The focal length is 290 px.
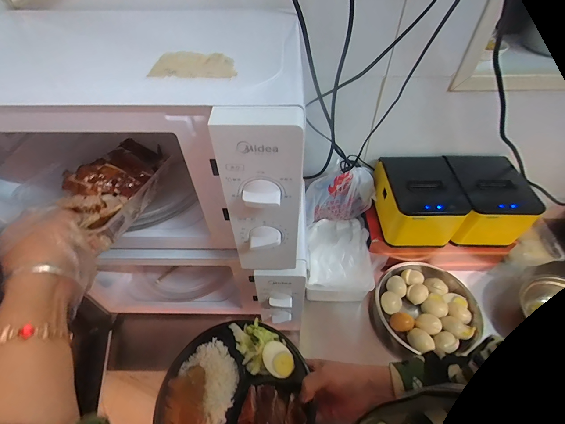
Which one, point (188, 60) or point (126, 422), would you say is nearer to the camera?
point (188, 60)

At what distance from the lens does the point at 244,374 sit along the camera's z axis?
15.88 inches

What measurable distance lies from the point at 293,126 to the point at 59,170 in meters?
0.453

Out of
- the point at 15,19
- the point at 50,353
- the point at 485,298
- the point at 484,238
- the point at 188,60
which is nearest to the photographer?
the point at 50,353

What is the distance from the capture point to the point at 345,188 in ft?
2.061

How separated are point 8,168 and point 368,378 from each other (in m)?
0.600

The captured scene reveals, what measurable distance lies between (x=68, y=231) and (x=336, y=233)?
59.4 cm

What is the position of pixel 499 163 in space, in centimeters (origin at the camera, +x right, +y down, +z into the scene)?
(47.0, -10.5, 62.2)

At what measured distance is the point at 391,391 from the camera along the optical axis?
0.375m

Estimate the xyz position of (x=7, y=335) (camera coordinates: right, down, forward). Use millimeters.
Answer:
(-203, 91, 212)

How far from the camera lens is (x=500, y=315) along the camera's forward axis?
26.02 inches

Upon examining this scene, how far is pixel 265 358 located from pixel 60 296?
26.5 cm

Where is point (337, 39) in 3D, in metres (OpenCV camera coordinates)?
(0.084, -0.264, 0.440)

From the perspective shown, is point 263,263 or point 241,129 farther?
point 263,263

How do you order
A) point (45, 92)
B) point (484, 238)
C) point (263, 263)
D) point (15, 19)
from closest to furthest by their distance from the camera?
point (263, 263)
point (15, 19)
point (45, 92)
point (484, 238)

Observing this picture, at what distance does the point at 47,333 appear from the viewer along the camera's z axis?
0.754 ft

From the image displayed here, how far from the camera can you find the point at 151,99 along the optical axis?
1.827 feet

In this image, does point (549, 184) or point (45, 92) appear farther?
point (549, 184)

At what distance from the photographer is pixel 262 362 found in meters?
0.409

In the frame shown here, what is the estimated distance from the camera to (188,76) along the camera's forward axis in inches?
11.12

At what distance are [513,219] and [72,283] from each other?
2.235 feet

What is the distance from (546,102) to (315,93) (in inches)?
17.65

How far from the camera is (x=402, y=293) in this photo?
2.135ft
